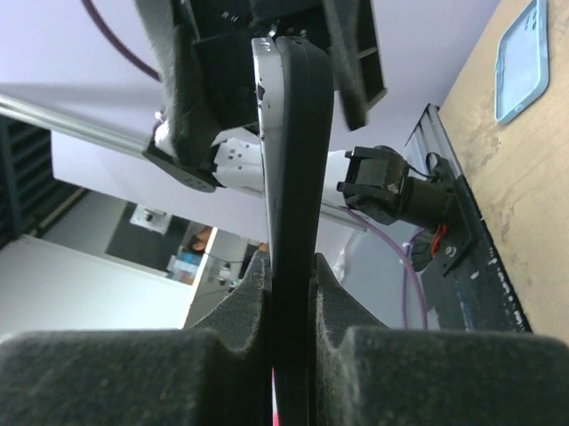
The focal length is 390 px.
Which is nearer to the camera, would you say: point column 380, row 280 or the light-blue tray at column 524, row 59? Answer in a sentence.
The light-blue tray at column 524, row 59 sits closer.
